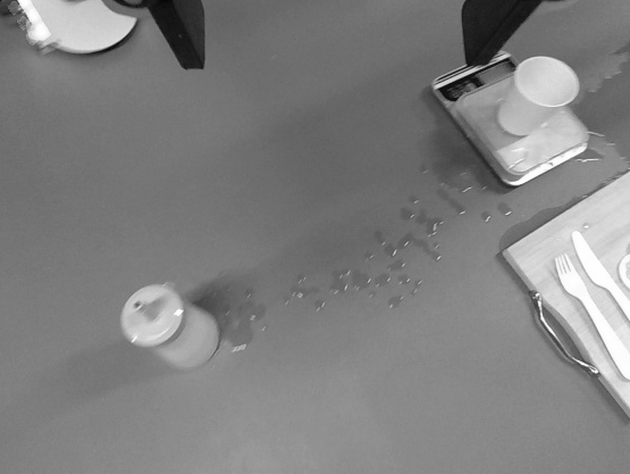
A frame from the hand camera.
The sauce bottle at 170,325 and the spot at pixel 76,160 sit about 360 mm from each other.
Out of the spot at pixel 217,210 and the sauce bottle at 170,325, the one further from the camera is the spot at pixel 217,210.
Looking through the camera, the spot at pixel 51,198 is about 585 mm away.
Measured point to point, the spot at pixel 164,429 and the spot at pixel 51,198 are 341 mm apart.
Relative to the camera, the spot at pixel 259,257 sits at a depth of 573 mm.
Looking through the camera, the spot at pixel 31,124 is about 623 mm away.
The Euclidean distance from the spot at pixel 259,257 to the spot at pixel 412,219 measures 214 mm.
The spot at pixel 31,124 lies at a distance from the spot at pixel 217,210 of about 313 mm.
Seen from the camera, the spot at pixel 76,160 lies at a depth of 607 mm.
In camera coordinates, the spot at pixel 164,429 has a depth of 496 mm.
